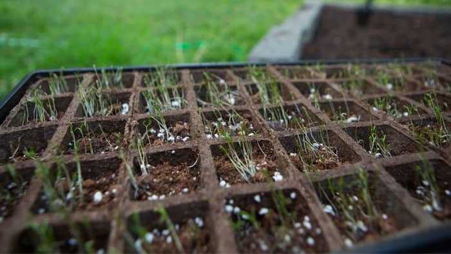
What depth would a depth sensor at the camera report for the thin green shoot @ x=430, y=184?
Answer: 7.6 inches
